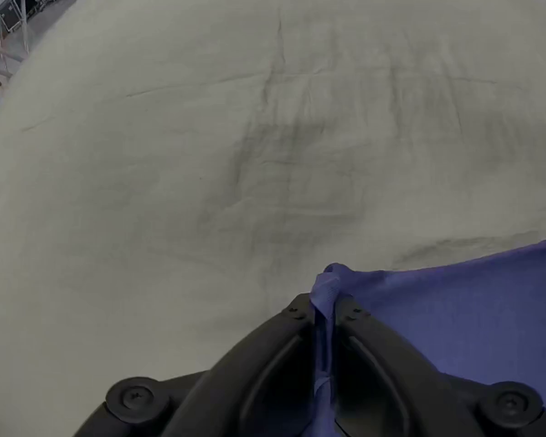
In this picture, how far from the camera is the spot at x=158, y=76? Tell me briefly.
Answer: That's 27.1 centimeters.
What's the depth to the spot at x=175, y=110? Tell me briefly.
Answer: The spot at x=175, y=110 sits about 24.4 centimeters away.
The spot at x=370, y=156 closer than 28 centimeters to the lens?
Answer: yes
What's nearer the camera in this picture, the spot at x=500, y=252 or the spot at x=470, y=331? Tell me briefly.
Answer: That would be the spot at x=470, y=331.
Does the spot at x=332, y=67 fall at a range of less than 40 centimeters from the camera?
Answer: yes
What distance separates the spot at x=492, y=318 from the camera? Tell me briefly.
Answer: It's about 11.4 centimeters away.
